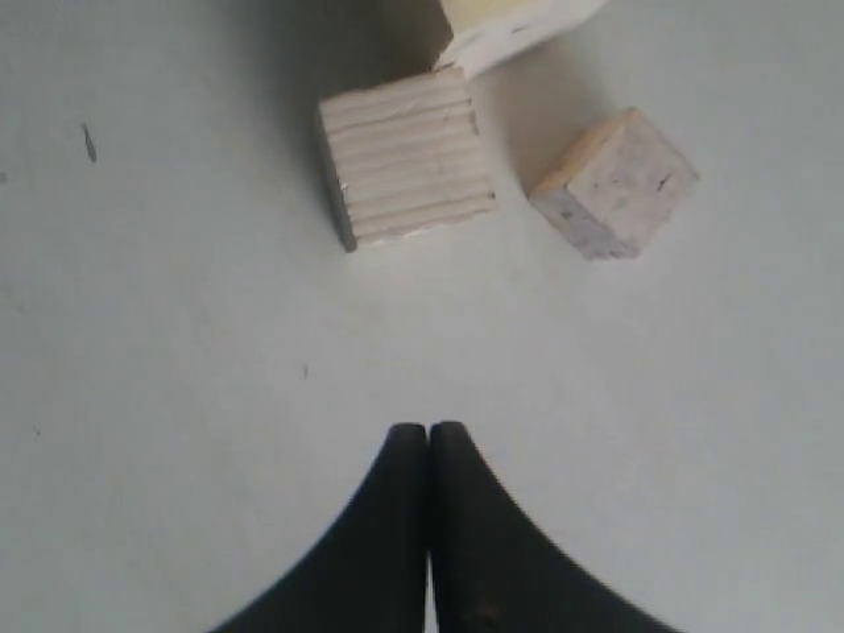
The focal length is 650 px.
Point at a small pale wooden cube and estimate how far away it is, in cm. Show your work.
Position in the image: (623, 178)
Endpoints: (568, 240), (663, 136)
Size in pixels = √((663 − 568)² + (240 − 136)²) = 141 px
Actual size ≈ 5.4 cm
Depth = focal length × actual size ÷ size in pixels = 650 × 5.4 ÷ 141 = 24.9 cm
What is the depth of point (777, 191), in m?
0.295
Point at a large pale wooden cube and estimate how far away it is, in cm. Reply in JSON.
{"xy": [470, 33], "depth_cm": 19.0}
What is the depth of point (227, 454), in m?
0.255
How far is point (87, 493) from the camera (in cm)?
24.7
